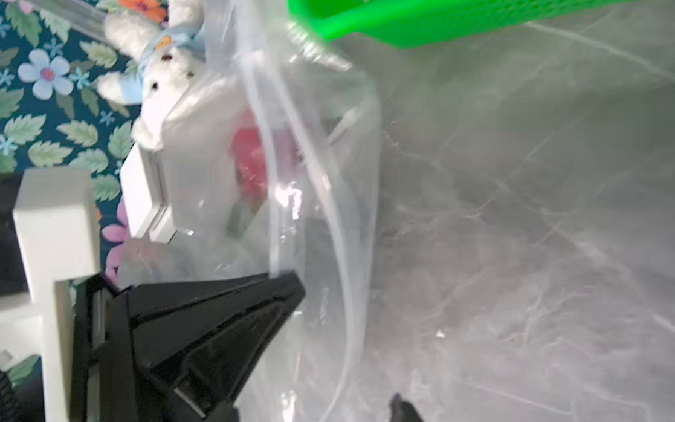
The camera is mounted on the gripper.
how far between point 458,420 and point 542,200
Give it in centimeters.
13.6 cm
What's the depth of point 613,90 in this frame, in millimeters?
247 mm
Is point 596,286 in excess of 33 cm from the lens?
No
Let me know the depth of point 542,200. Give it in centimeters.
26.0 cm
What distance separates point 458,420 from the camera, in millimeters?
266 mm
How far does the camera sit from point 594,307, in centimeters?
23.2 cm
